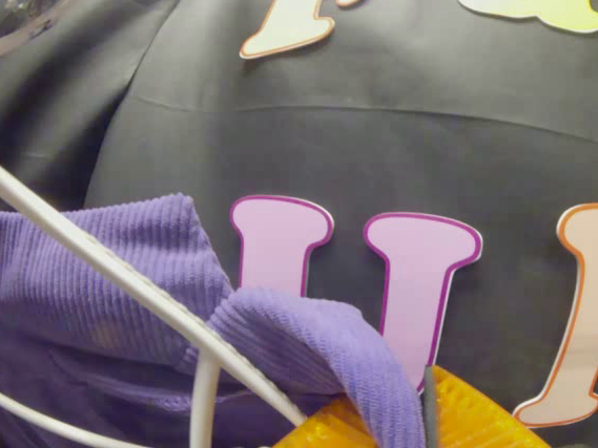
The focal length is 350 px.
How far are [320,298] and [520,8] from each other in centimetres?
54.0

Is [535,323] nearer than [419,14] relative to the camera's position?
Yes

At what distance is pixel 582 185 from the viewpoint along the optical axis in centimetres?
25.2

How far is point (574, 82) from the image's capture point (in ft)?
0.88

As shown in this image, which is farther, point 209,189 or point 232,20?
point 232,20

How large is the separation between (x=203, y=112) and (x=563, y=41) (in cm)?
55.0

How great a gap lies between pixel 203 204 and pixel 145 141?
17.6 centimetres

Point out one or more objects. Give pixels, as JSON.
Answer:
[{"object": "purple garment", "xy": [82, 289]}]

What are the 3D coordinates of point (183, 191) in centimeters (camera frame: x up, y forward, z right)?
(5.5, 49.6, -18.1)

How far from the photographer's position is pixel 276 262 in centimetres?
41.7

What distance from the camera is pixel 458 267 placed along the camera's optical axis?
30.8 cm

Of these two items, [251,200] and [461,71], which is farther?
[251,200]

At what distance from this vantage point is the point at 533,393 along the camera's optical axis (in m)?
0.25

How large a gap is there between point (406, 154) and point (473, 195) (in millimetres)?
92

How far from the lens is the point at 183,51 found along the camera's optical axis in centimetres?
53.9

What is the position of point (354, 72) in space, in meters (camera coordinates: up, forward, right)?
(0.226, 0.401, 0.060)

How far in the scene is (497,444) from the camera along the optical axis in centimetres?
6.2

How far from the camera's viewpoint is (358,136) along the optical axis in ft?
1.25
